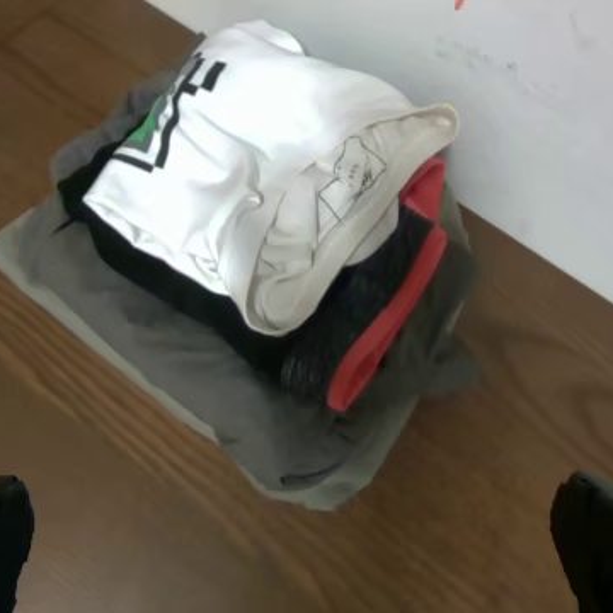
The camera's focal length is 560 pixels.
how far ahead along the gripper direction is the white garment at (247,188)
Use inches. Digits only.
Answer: 11.1
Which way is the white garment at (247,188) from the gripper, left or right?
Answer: left
